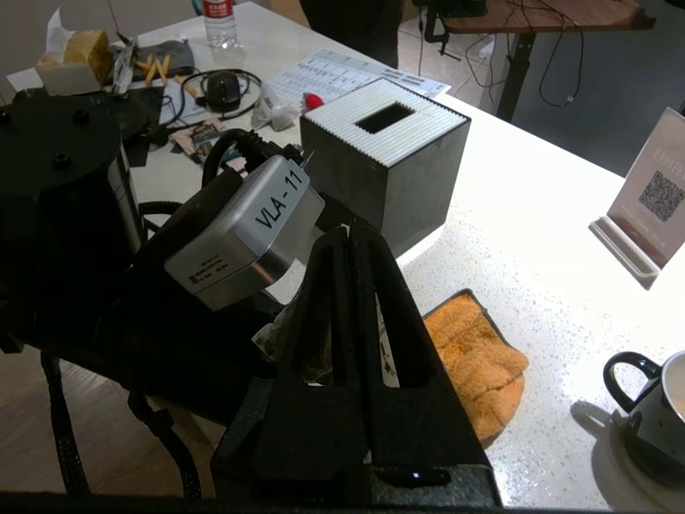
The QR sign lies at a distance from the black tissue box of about 13 inches.
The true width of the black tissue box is 7 inches.
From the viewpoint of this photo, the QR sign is 19 inches away.
